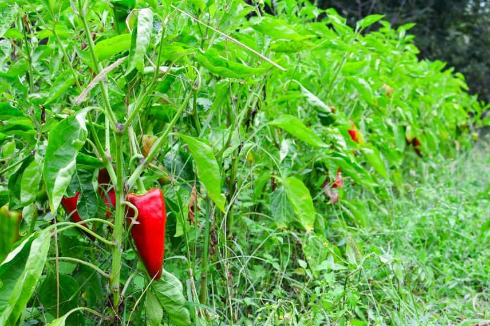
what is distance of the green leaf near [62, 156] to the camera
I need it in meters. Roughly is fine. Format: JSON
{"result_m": 0.99}
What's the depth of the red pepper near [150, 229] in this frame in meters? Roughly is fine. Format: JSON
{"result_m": 1.13}
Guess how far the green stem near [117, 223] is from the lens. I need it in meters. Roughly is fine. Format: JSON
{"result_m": 1.12}
